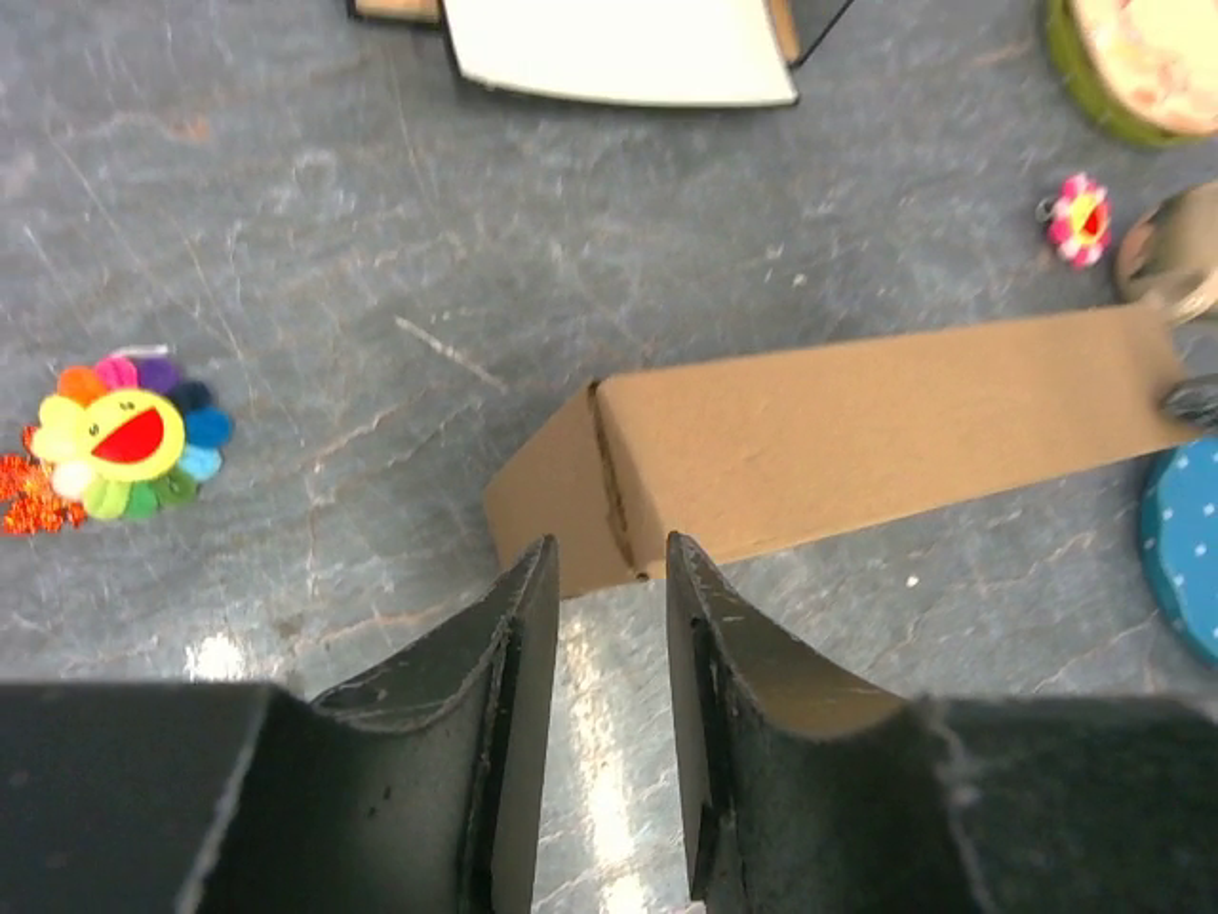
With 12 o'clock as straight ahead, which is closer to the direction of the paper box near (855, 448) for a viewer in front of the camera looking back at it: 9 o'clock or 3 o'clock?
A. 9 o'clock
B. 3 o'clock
A

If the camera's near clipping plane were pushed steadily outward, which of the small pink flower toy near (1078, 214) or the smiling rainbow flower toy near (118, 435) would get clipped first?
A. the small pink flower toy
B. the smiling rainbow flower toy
B

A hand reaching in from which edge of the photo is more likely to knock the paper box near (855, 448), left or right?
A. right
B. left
A

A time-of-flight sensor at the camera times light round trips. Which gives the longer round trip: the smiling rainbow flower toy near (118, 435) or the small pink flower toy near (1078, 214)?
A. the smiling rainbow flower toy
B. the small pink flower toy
B

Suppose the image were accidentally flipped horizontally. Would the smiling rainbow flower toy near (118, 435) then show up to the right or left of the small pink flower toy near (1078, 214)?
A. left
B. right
B

